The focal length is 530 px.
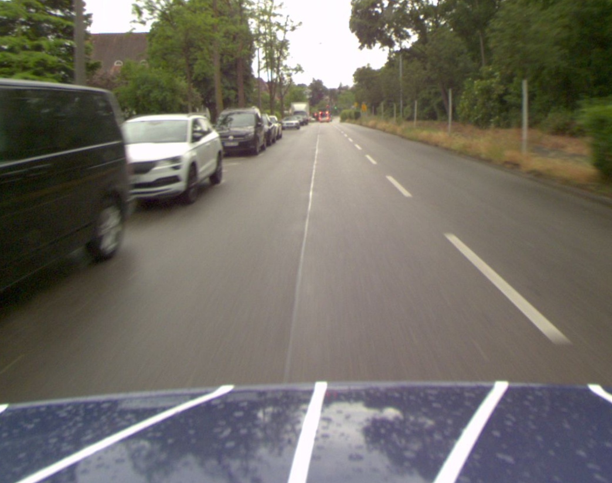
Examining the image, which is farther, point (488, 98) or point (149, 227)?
point (488, 98)

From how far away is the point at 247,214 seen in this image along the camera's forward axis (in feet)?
29.7

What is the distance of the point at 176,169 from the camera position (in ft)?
29.5

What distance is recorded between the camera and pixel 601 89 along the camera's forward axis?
22970mm

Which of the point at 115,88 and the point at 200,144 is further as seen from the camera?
the point at 115,88

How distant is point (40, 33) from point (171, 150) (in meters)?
33.1

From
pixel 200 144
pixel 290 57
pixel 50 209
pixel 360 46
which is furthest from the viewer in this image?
pixel 290 57

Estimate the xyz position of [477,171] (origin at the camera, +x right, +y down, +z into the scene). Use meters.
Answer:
(4.67, -1.89, 14.22)

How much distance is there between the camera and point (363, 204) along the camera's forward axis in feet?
31.5

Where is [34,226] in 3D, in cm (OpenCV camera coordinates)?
(-220, -15, 451)

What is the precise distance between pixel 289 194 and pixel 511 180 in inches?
209

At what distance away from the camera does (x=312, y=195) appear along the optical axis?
10.8 m

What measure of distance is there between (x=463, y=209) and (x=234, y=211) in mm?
3904

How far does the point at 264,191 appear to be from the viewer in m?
11.5

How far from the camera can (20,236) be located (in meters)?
4.30

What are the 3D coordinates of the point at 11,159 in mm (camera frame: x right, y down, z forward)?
(-2312, -658, 4255)

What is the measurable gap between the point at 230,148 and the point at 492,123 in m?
20.8

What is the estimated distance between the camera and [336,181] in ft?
40.7

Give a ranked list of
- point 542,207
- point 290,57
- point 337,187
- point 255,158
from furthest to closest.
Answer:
point 290,57 > point 255,158 > point 337,187 > point 542,207

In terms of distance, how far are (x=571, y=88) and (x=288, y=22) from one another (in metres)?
37.6

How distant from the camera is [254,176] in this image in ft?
46.5

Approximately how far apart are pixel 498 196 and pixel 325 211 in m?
3.50

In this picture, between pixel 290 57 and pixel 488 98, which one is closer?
pixel 488 98
